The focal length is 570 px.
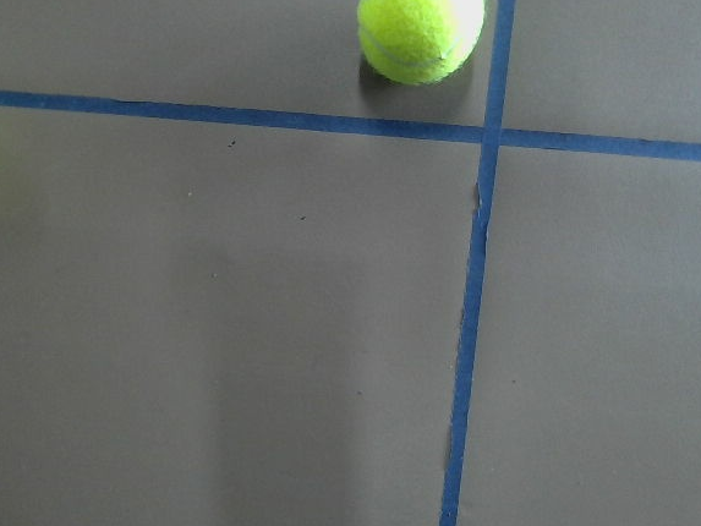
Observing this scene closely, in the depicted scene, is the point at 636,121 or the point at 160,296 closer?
the point at 636,121

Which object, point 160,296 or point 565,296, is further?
point 160,296

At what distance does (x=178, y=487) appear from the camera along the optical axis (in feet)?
1.21

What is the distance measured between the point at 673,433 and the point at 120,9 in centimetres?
43.0

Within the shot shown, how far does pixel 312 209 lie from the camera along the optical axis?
352 millimetres

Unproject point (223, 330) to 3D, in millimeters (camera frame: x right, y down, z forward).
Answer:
(-81, 43, 361)

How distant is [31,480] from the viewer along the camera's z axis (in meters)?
0.38

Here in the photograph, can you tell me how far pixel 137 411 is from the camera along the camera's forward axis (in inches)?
14.53

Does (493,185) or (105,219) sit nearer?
(493,185)

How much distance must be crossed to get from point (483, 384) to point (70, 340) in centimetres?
26.8

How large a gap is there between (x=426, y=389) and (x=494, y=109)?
0.574ft

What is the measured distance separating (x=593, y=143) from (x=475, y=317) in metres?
0.12

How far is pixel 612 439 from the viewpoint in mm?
340

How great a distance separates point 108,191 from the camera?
36.5 centimetres

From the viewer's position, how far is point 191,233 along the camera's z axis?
360mm

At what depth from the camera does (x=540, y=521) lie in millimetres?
346

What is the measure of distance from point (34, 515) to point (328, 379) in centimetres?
22.3

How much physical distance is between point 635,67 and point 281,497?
0.34m

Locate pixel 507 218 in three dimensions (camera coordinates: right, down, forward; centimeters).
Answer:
(9.4, -2.7, 34.1)

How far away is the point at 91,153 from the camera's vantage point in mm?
365

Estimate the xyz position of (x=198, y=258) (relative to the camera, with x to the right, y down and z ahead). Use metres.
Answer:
(-0.097, -0.003, 0.361)
